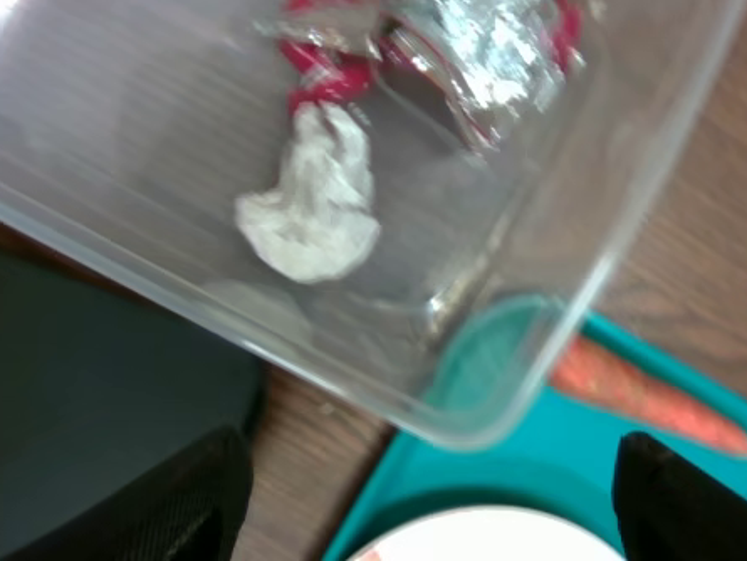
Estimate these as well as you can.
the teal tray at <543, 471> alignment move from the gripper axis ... Right by 5.4 cm, down by 13.9 cm.
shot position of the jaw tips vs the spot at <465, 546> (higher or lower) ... Higher.
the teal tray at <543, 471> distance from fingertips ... 19.5 cm.
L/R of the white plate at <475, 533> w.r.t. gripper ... Right.
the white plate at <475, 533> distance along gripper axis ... 10.3 cm.
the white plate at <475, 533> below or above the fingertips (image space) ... Below.
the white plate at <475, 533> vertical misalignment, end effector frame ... Down by 15.6 cm.
